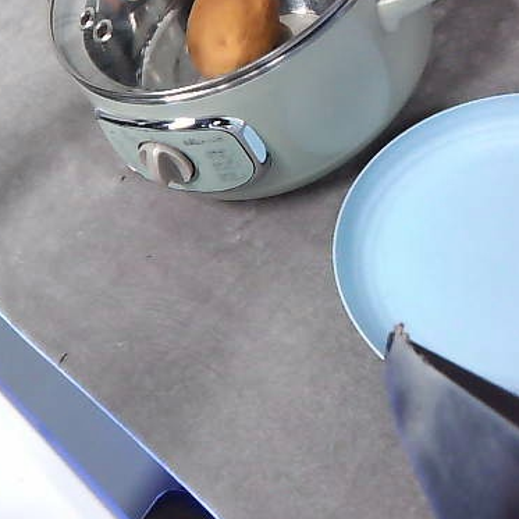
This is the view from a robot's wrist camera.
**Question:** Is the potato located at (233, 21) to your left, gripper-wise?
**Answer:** no

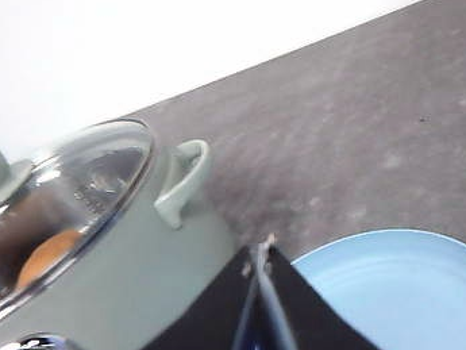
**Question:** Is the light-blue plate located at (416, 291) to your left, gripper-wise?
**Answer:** no

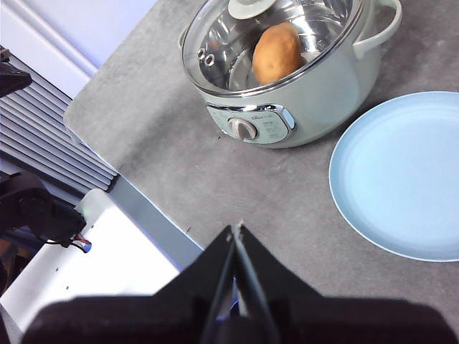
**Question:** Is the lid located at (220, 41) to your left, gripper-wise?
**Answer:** yes

